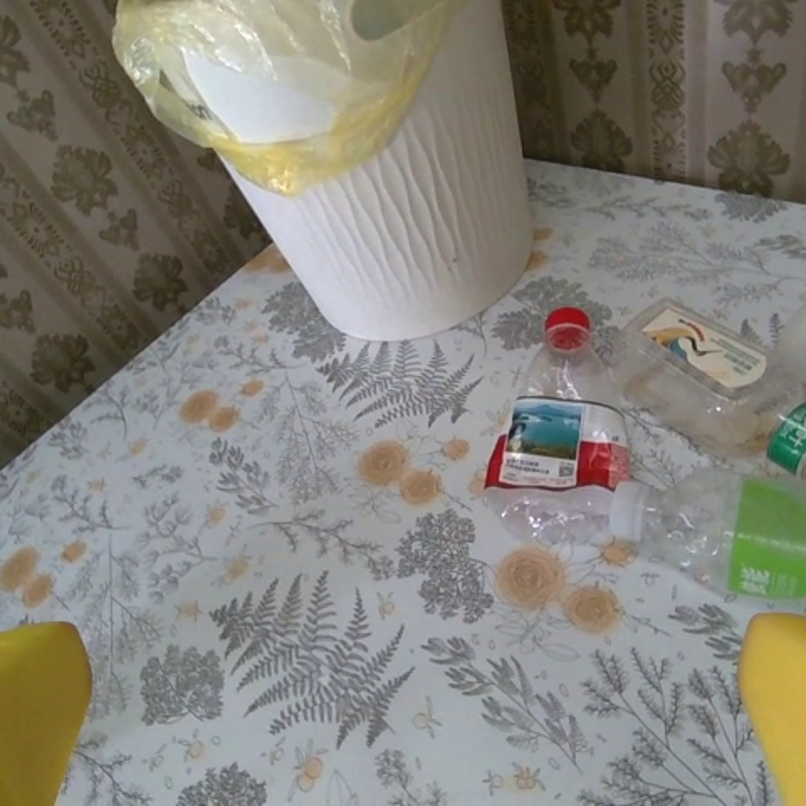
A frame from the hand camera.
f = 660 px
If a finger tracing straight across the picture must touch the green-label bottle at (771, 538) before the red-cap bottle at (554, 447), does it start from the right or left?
right
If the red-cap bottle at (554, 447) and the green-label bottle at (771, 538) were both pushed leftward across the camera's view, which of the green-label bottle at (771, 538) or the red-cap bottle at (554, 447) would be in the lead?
the red-cap bottle
